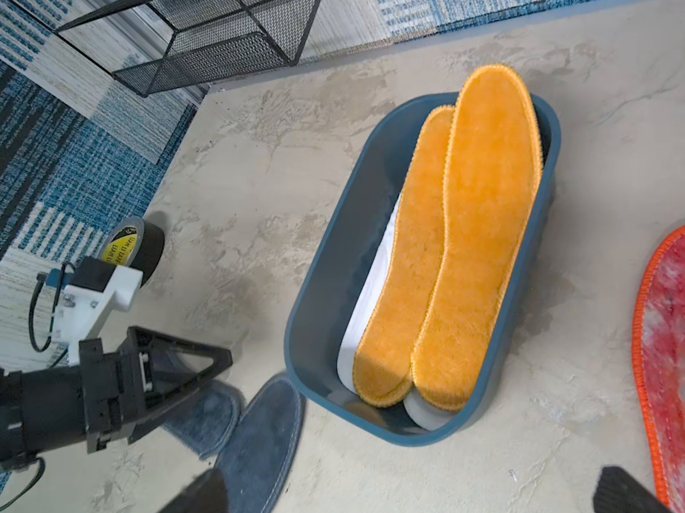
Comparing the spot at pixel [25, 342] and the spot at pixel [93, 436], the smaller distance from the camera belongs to the spot at pixel [93, 436].
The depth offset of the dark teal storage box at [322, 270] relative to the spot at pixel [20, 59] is -32 centimetres.
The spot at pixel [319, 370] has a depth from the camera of 31 centimetres.
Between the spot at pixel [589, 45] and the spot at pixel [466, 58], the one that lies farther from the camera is the spot at pixel [466, 58].
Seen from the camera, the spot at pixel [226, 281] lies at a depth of 49 centimetres.
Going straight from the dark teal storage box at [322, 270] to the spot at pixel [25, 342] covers 58 centimetres.
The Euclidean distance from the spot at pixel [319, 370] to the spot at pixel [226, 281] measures 23 centimetres.
